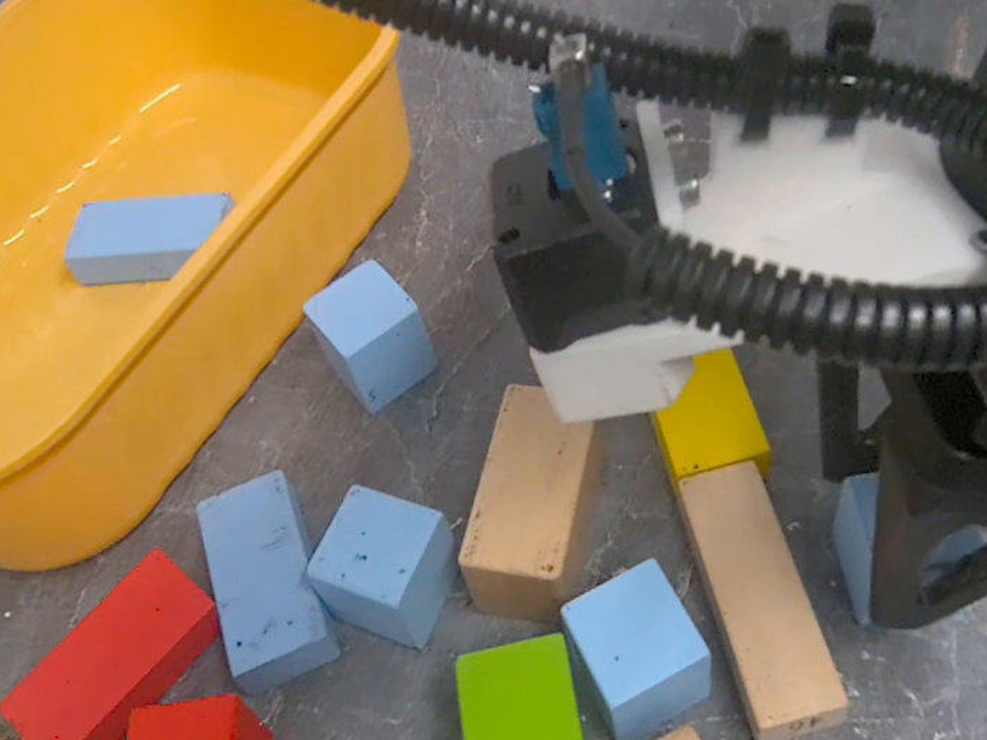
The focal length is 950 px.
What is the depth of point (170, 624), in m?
0.279
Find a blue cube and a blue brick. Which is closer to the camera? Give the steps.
Blue cube: at (387, 557), depth ≈ 26.5 cm
Blue brick: at (367, 328), depth ≈ 31.0 cm
Comparison: 26.5 < 31.0
Closer: blue cube
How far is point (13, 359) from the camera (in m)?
0.355
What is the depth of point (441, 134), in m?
0.402
